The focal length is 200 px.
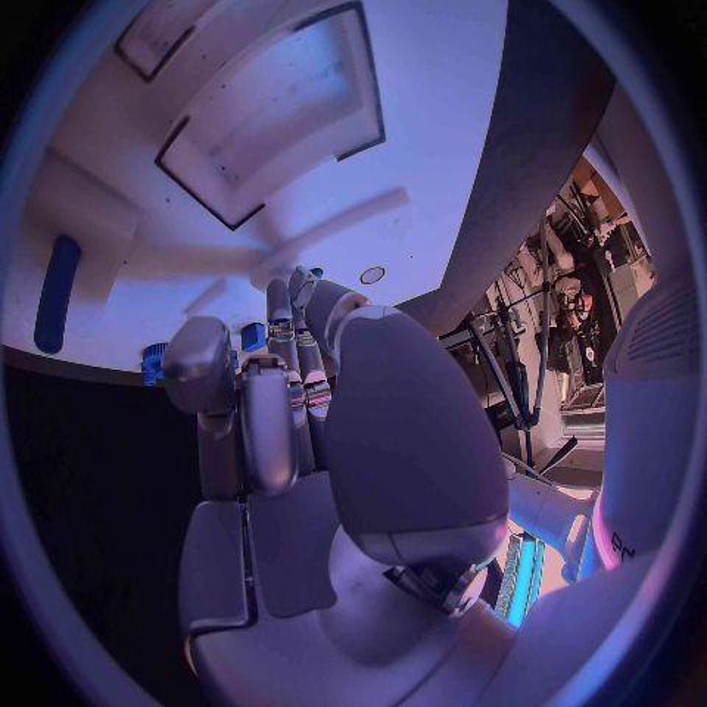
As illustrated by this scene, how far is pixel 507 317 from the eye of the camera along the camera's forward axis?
1.839ft

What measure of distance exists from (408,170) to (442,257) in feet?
0.380

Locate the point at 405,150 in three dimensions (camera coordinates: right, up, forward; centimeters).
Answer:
(2.9, 8.3, 7.9)

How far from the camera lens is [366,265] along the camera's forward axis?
153mm

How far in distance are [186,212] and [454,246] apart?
0.711 feet

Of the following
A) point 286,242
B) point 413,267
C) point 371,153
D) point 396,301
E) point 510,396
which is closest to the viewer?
point 371,153

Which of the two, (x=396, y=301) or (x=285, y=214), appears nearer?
(x=285, y=214)

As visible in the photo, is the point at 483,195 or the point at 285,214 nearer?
the point at 285,214

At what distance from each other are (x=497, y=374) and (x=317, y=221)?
0.666 meters

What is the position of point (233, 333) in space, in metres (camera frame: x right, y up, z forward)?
(-0.117, 0.016, 0.180)

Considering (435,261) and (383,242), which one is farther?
(435,261)

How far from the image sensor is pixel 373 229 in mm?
117

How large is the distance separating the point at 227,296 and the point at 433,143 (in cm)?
16.0

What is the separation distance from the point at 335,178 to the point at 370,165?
19 millimetres

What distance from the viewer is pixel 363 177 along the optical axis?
88 millimetres

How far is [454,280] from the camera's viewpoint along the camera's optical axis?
249 mm

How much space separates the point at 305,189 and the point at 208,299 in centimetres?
10.2

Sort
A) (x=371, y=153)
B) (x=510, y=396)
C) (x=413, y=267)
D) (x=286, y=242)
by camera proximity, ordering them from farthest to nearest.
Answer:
(x=510, y=396) > (x=413, y=267) > (x=286, y=242) > (x=371, y=153)

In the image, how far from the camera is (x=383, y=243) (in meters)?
0.135

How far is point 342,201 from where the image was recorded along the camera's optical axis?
9.9 centimetres

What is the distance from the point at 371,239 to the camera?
0.127 m

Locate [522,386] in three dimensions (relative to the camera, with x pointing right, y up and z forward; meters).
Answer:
(0.590, -0.092, 0.516)

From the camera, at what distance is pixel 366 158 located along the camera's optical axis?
7.9cm
